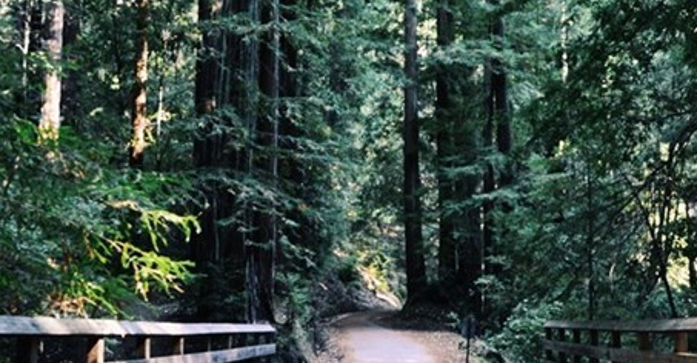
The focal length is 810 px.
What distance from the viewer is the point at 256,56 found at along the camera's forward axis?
45.5 ft

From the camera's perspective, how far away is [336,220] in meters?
22.6

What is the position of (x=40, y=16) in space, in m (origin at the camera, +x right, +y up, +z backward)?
(-8.65, 4.64, -24.03)

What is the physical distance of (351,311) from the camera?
32214 millimetres

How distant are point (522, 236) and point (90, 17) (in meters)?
11.9

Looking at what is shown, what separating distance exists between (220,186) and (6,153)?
7901mm

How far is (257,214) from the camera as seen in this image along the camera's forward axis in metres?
14.1

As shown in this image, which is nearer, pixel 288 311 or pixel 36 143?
pixel 36 143

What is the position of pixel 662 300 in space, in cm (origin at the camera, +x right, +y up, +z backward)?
(555, -210, -1382)

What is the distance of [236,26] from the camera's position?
1248 centimetres

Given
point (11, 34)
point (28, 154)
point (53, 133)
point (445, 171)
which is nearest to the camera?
point (28, 154)

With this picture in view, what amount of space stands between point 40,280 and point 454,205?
61.0 ft

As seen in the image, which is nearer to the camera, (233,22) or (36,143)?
(36,143)

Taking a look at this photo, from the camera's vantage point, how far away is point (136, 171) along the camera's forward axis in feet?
28.0

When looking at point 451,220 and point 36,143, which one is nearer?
point 36,143

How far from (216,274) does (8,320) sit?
30.0 feet

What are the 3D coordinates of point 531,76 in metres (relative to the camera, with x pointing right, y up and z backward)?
(5.94, 3.41, -26.05)

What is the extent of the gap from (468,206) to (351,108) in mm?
4524

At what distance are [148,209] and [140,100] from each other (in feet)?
35.3

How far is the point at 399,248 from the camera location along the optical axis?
145 feet

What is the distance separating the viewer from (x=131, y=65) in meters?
19.8

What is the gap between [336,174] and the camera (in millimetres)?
22916

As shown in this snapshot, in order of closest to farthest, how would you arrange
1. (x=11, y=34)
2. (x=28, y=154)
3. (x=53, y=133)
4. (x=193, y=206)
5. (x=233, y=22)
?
(x=28, y=154), (x=53, y=133), (x=233, y=22), (x=193, y=206), (x=11, y=34)
